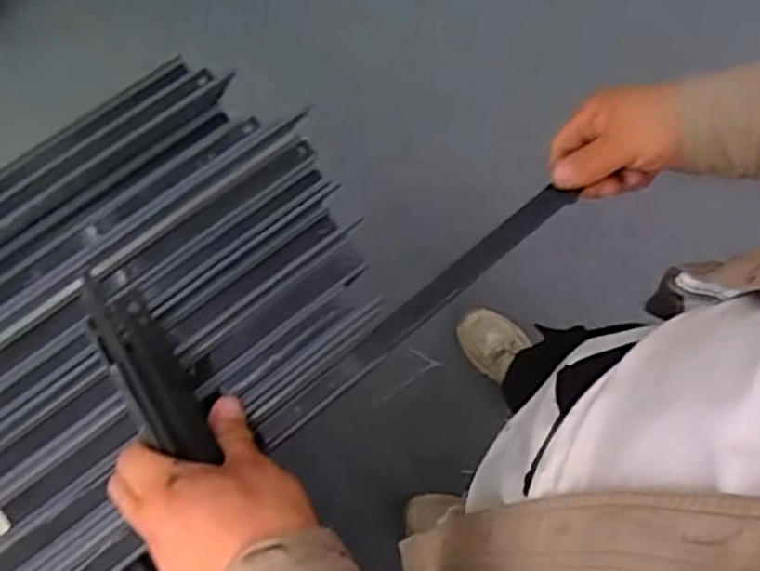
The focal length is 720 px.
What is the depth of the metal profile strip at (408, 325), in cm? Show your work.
Edges: (263, 440), (563, 190)
Physical size: about 27.5 cm
Apparent size = sqrt((563 - 263)^2 + (440 - 190)^2) = 391 px
Distance = focal length * physical size / apparent size = 720 * 27.5 / 391 = 50.6 cm
